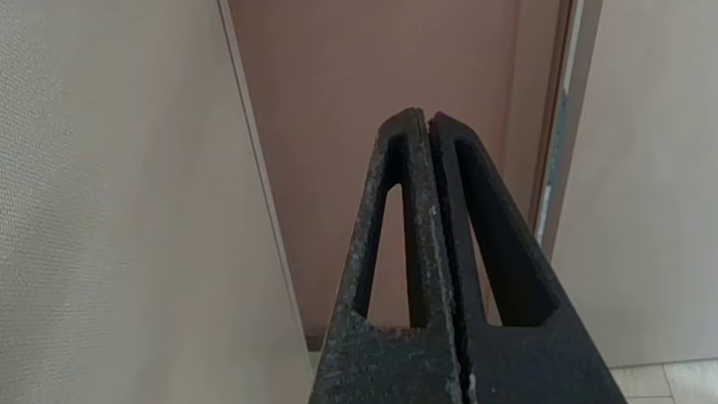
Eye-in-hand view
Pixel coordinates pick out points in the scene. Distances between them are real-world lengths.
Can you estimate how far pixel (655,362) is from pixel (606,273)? Approximately 217 millimetres
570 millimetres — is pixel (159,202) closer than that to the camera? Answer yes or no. Yes
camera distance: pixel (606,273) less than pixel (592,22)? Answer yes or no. No
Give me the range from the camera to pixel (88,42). Approximately 262 millimetres
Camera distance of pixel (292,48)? Approximately 600 millimetres
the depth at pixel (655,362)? Approximately 848 millimetres
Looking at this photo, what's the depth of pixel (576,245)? Approximately 680 millimetres
